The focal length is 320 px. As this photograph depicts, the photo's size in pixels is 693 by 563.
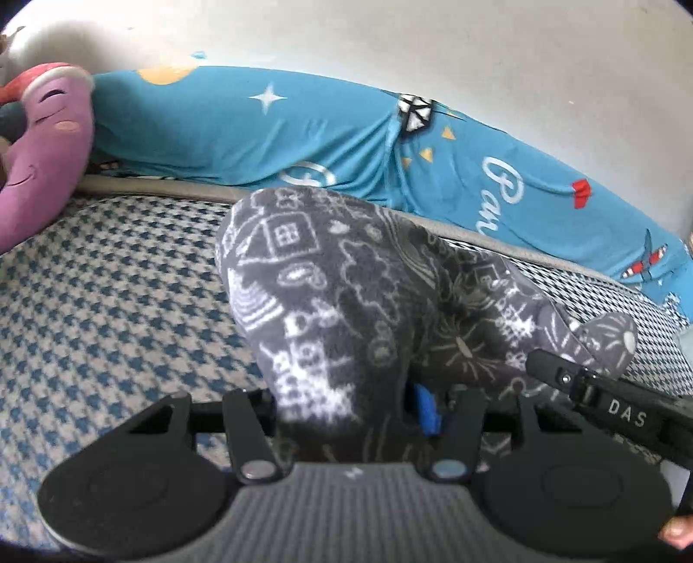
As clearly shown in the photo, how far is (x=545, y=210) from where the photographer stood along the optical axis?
450mm

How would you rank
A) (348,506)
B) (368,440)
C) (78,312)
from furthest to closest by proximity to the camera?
(78,312)
(368,440)
(348,506)

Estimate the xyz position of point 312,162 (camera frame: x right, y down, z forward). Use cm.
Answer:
(-5.6, -18.2, 40.6)

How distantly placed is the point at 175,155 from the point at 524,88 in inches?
22.41

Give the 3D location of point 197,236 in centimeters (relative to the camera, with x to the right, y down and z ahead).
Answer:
(-17.8, -6.8, 33.0)

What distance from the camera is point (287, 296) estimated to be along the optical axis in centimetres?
11.2

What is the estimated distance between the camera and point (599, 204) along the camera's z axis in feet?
1.478

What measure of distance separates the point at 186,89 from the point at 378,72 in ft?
0.956

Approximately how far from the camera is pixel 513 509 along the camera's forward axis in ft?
0.142

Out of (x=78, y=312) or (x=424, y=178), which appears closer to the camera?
(x=78, y=312)

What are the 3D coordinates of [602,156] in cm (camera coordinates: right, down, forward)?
(50.3, -28.3, 46.0)

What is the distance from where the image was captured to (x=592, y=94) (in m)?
0.383

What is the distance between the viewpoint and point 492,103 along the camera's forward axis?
16.98 inches

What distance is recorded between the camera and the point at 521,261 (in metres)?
0.462

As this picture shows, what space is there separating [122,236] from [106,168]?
0.186 m

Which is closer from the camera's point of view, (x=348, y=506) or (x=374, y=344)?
(x=348, y=506)

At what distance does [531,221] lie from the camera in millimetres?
459

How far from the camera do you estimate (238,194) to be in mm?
398

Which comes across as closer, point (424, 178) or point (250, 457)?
point (250, 457)

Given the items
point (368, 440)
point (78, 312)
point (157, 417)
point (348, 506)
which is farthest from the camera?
point (78, 312)

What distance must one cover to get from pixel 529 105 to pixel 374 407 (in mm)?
573

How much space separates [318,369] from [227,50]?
20.94 inches

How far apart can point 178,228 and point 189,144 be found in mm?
147
